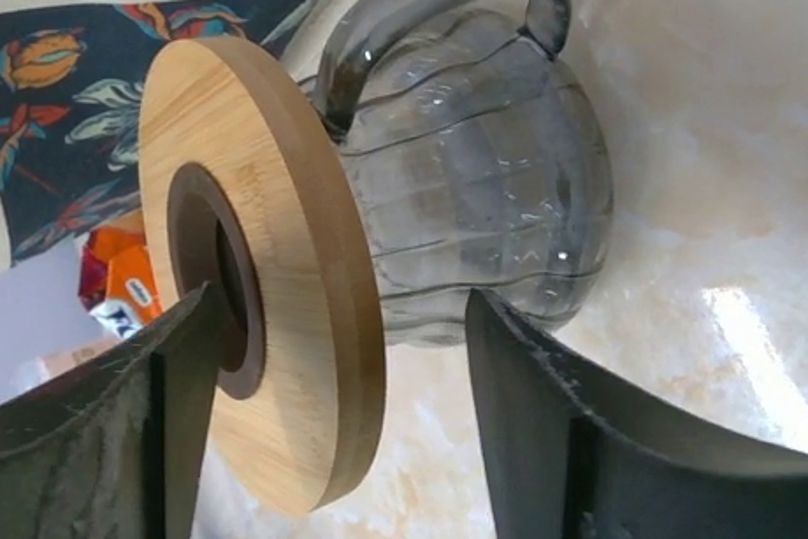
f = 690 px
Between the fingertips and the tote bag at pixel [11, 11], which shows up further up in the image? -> In the image, the tote bag at pixel [11, 11] appears further up.
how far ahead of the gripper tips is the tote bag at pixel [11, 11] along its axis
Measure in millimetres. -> About 100 mm along the axis.
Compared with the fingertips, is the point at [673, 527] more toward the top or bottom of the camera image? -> The point at [673, 527] is nearer the bottom of the camera image than the fingertips.
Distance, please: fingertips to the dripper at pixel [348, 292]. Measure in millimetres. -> 25 mm, roughly.
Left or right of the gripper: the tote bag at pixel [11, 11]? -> Left for the tote bag at pixel [11, 11].
